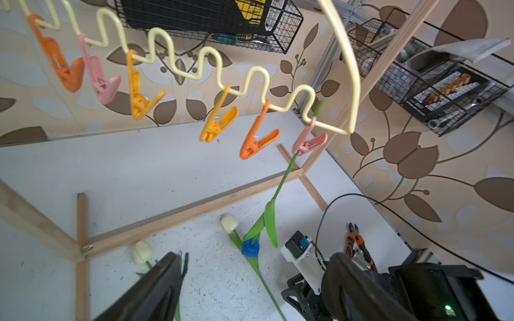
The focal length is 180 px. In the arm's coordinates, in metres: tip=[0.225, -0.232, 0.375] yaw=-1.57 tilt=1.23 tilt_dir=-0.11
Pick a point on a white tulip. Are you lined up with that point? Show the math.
White tulip: at (142, 252)
Going straight down, the gripper lands at: (203, 317)
Gap right in the picture ≈ -0.146 m
Gap up in the picture ≈ 0.096 m
Picture right, in the arm's axes = (cos(yaw), sin(yaw)) = (cos(-1.57), sin(-1.57)) = (0.001, -1.000)
Picture up, in the arm's axes = (-sin(yaw), cos(yaw)) = (1.000, 0.001)
Move = gap right × picture right + gap up × picture up = -0.146 × (0.001, -1.000) + 0.096 × (1.000, 0.001) = (0.096, 0.146) m
New position = tip + move = (0.225, -0.232) + (0.096, 0.146) = (0.321, -0.086) m
Length of the move = √(0.096² + 0.146²) = 0.175 m
Lined up (within 0.02 m)? 0.175 ≥ 0.02, so no
